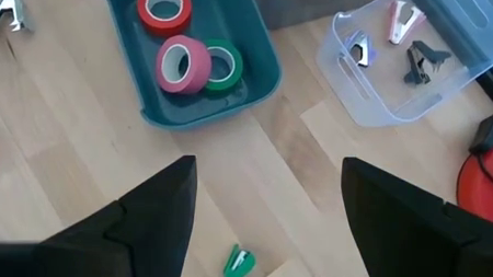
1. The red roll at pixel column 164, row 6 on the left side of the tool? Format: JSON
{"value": true}
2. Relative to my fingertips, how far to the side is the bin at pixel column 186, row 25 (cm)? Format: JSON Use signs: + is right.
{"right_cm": -7.4}
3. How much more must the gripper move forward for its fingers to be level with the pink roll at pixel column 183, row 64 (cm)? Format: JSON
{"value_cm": 30.0}
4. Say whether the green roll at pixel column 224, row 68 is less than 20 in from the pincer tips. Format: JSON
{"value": true}
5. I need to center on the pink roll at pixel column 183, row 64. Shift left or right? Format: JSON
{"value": "left"}
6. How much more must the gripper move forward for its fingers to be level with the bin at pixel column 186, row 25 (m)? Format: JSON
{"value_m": 0.339}
